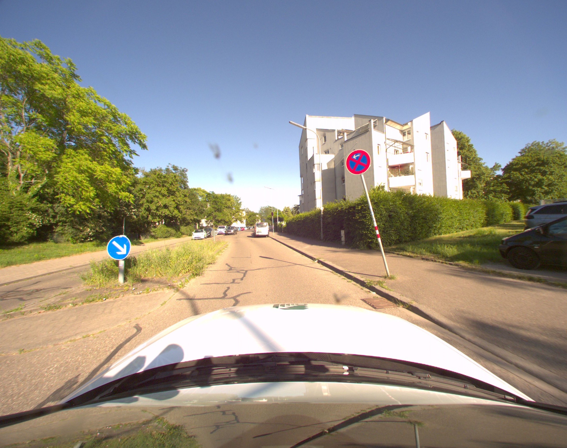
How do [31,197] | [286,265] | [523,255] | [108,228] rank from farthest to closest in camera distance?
[108,228] → [31,197] → [286,265] → [523,255]

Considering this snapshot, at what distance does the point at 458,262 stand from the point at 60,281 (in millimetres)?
12649

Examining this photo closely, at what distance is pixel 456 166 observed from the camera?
1387 inches

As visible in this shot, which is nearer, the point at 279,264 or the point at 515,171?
the point at 279,264

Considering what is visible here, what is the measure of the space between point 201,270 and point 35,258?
39.0ft

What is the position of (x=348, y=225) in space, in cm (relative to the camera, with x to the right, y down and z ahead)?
(341, 16, 1188)

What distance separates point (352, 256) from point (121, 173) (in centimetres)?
1531

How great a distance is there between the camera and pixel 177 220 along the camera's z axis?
33.3m

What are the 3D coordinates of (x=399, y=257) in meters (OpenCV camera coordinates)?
(3.95, 1.22, 7.46)

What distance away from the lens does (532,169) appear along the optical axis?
43.5 m

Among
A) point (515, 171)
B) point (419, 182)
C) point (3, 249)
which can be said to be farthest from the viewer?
point (515, 171)

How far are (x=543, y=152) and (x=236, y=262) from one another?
7036 centimetres

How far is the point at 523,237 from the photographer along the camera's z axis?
16.9ft

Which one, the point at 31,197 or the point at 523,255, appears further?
the point at 31,197

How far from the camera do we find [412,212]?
11.0 metres

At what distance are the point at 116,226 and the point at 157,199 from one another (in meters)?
6.27

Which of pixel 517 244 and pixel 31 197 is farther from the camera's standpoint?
pixel 31 197

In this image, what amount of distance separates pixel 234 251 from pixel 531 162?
63111 millimetres

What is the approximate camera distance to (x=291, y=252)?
1143 centimetres

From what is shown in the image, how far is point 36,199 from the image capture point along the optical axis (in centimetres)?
1393

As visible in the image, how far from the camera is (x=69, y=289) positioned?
594 centimetres

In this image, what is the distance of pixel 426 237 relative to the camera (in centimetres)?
1226

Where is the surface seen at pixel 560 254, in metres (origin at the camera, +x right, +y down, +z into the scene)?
(5.87, 0.67, 4.56)
